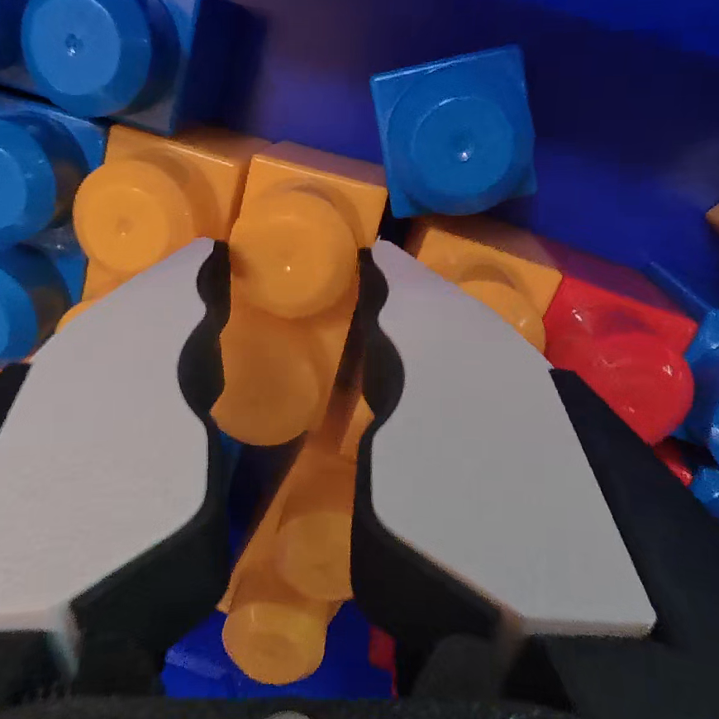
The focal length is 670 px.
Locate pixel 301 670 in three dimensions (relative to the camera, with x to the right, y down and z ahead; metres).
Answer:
(-0.016, 0.077, 0.177)

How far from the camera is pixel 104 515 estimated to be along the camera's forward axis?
0.233ft

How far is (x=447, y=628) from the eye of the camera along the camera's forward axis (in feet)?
0.234

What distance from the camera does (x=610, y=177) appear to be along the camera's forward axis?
0.178m

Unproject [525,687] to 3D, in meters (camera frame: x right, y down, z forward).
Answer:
(0.015, 0.030, 0.069)

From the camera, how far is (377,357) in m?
0.102

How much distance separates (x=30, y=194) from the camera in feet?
0.427

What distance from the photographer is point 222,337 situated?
0.478 feet

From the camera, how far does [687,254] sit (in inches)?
7.31

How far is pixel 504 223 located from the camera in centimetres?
18.3

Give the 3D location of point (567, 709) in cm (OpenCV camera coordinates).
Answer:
(1.7, 2.9, 6.2)

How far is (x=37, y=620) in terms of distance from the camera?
0.062 metres
